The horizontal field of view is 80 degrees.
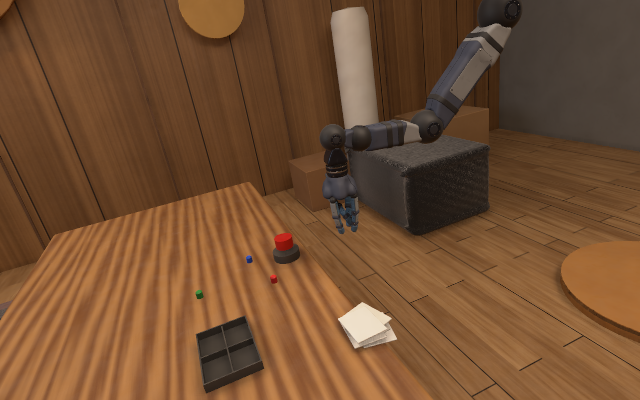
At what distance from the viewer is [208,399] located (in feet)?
2.62

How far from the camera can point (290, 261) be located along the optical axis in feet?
4.11

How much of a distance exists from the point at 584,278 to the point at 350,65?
8.465ft

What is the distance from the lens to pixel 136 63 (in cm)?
333.5

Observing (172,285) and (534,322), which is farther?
(534,322)

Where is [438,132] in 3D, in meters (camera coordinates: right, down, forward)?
(0.318, -0.181, 1.020)

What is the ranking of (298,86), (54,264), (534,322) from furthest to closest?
1. (298,86)
2. (534,322)
3. (54,264)

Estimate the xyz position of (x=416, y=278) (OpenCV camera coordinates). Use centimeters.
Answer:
(59.9, 48.8, 236.1)

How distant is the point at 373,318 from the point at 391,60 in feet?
12.73

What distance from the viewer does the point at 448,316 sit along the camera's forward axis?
6.601 ft

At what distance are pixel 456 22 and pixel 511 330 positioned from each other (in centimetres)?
378.9

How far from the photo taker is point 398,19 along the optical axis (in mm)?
4147

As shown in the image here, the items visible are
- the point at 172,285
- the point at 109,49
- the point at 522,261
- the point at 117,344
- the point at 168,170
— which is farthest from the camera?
the point at 168,170

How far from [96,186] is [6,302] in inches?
45.11

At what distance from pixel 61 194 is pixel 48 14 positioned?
149.2 cm

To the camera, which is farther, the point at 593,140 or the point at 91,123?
the point at 593,140

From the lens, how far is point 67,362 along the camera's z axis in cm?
97.6

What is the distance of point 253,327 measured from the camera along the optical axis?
98.6cm

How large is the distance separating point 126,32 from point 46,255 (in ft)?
7.75

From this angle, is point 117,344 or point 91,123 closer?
point 117,344

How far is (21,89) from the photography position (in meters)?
3.10

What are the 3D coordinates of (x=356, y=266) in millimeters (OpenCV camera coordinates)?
(249, 454, 2593)

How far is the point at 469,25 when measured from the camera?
450.5 centimetres
